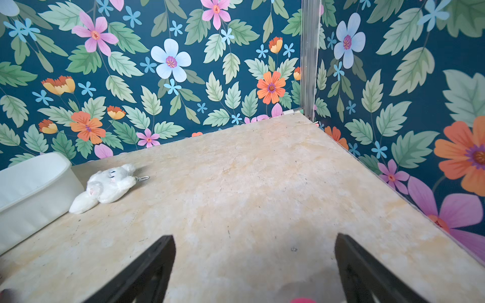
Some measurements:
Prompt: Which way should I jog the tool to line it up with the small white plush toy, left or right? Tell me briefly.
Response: Confirmed: left.

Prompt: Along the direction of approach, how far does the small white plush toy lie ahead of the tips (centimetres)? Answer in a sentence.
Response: I'd say 17.8 centimeters.

